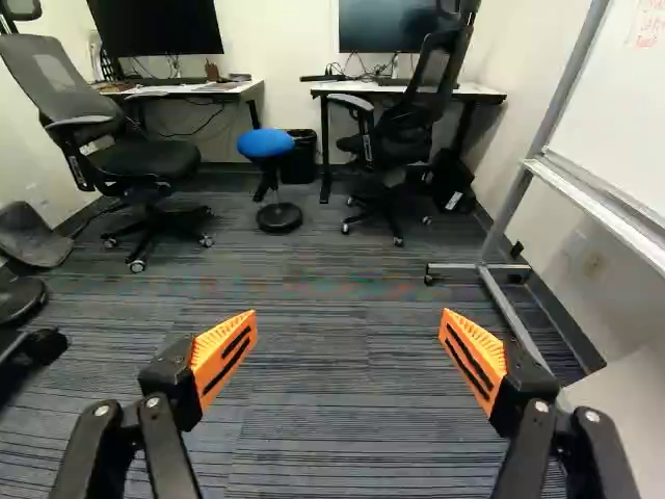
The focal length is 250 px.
range to the spot at pixel 557,419:
0.10m
estimated 3D distance, the spot at pixel 557,419 to the spot at pixel 356,193:
2.02m
the spot at pixel 98,278 camera depth:
1.35m
camera depth of the spot at pixel 374,409:
0.90m
